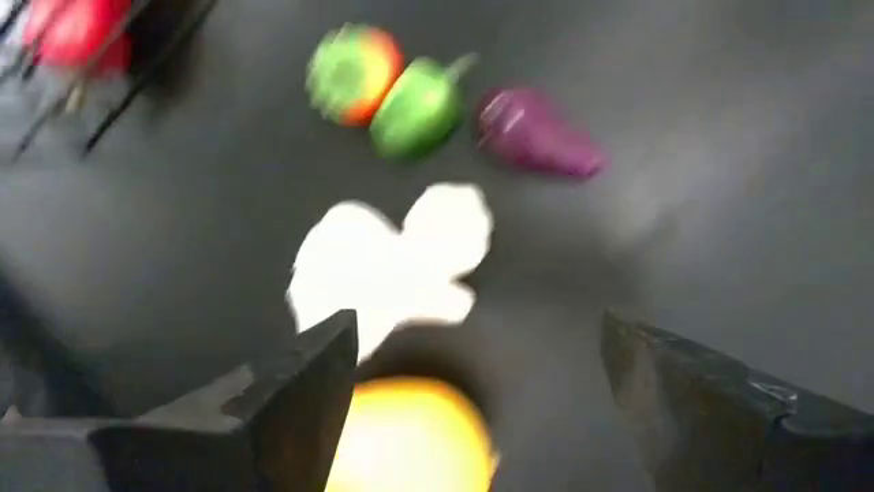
Q1. Please give the horizontal and the vertical move that line up the jaws with the red tomato at (83, 22). I need it in centimeters.
A1. left by 16.1 and up by 8.2

Q2. What advance is still needed to bring the fingertips level with the red tomato at (83, 22) in centimeters?
A2. 10.9

